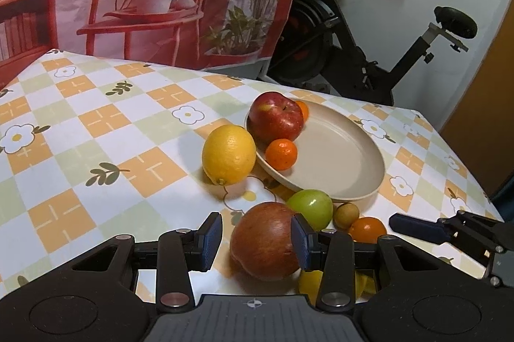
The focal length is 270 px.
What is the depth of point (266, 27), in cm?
117.3
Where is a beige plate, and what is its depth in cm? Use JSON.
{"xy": [340, 162], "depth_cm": 36.0}
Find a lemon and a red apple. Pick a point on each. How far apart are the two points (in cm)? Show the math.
Lemon: pixel (229, 152), depth ≈ 25.4 cm
Red apple: pixel (275, 116), depth ≈ 30.8 cm
Gap in the image plane ≈ 6.3 cm
Depth gap = 30.8 - 25.4 = 5.4 cm
Distance = sqrt(gap in the image plane^2 + depth gap^2) = sqrt(6.3^2 + 5.4^2) = 8.3 cm
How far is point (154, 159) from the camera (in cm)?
28.6
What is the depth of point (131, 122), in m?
0.32
